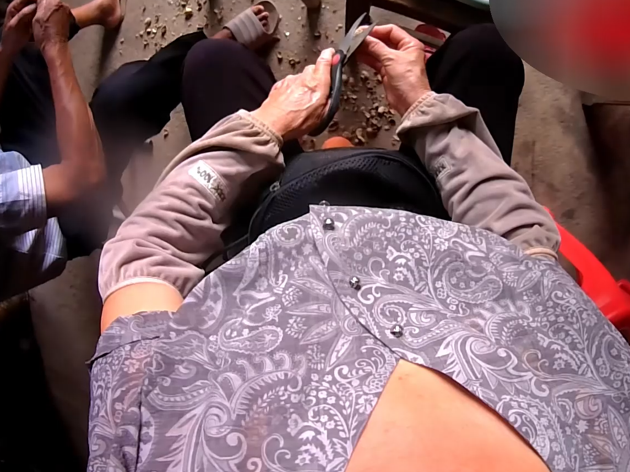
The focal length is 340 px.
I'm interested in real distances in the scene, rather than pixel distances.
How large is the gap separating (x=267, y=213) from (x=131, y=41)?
0.883m

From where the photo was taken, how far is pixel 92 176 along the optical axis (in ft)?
1.453

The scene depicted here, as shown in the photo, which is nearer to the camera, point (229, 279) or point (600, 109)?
point (229, 279)

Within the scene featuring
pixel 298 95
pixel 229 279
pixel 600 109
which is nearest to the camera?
pixel 229 279

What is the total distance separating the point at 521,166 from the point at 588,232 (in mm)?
346

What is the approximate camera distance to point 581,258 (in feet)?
1.912

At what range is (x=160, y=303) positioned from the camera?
0.285 m

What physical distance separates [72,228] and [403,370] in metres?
0.678

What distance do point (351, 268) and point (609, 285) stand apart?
2.080ft

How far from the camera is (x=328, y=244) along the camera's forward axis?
10.15 inches

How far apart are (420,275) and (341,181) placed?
0.149 m

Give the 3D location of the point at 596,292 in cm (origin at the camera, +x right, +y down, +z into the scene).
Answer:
(54.8, 12.3, 49.2)

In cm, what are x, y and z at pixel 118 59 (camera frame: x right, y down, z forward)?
(-62.7, -53.4, 82.4)

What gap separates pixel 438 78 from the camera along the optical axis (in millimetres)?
385

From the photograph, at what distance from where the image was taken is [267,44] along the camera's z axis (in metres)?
0.774

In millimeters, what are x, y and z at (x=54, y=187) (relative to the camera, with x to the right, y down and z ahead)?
(-386, -63, 386)

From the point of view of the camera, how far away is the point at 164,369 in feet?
0.609

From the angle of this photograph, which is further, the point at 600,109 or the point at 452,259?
the point at 600,109

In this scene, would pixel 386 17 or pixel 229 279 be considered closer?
pixel 229 279

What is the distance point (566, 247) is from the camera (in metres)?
0.632

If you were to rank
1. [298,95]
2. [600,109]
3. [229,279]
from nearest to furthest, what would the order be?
[229,279] → [298,95] → [600,109]

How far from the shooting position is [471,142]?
1.149ft

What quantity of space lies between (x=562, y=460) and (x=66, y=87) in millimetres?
705
